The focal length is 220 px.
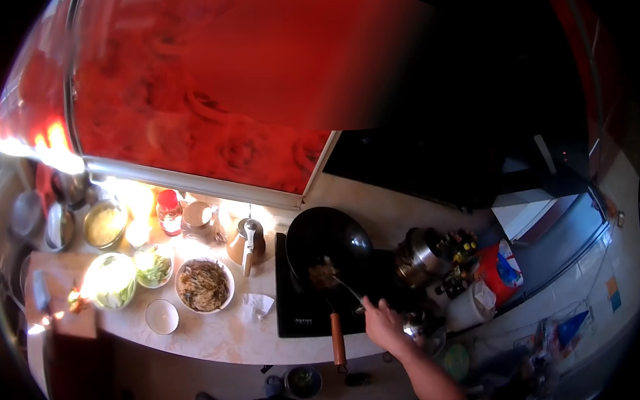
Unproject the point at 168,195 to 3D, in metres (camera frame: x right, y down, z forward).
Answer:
(-0.498, -0.016, 0.605)

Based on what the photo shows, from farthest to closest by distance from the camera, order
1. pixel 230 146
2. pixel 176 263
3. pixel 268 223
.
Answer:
pixel 268 223 → pixel 176 263 → pixel 230 146

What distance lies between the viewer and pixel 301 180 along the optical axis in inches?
11.74

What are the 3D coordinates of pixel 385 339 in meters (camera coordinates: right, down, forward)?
(0.133, 0.283, 0.369)

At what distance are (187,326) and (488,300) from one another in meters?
1.121

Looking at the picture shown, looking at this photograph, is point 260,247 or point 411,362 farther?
point 260,247

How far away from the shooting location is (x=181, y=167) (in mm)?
254

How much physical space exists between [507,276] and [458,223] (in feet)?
1.328

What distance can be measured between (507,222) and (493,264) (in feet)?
0.911

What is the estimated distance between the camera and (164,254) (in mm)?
616

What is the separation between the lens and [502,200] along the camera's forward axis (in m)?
0.649

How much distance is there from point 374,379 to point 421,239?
2.858 ft

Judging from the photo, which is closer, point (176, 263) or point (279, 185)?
point (279, 185)

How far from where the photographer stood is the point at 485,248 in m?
0.828

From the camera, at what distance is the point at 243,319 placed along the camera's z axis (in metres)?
0.583

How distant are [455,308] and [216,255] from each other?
989 mm

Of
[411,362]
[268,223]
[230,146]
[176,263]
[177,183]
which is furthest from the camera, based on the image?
[268,223]

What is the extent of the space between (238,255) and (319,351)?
429mm

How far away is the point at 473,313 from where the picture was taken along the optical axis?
2.186 ft

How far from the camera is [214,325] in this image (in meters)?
0.555

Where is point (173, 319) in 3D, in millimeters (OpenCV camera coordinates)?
(-459, 371, 503)

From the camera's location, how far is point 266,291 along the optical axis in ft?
2.238

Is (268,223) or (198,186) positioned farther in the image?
(268,223)
